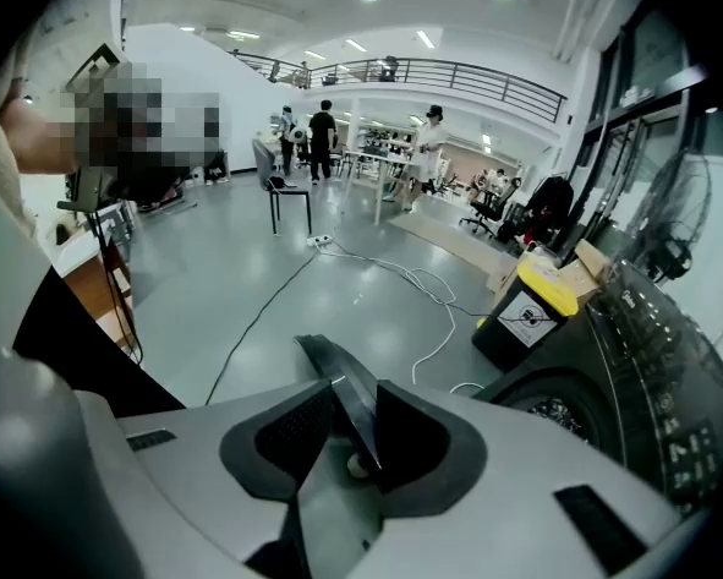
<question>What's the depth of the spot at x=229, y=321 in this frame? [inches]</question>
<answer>Around 33.4 inches.</answer>
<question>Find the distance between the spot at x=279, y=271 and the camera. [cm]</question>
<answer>I'd estimate 121.3 centimetres.</answer>
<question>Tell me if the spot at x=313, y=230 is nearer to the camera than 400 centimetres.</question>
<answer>Yes.</answer>
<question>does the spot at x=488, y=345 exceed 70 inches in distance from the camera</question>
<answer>No.</answer>
